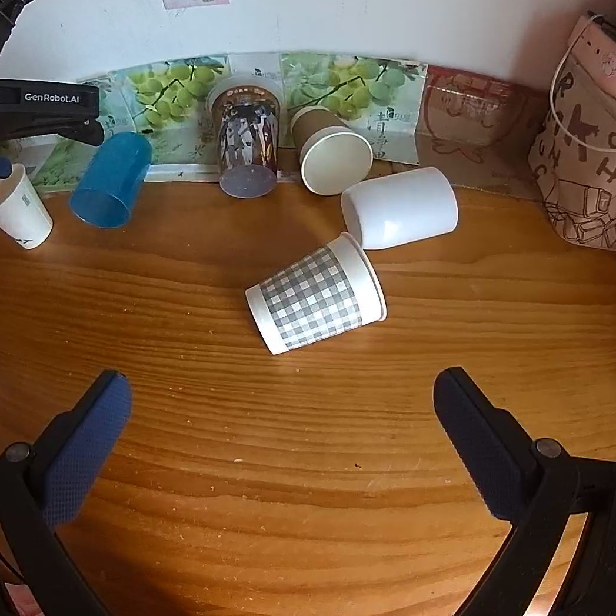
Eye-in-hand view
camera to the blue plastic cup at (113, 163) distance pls around 0.340 m
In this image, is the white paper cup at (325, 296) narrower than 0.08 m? yes
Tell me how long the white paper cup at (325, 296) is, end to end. around 0.087 m
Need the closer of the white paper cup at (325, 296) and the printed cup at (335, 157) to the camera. the white paper cup
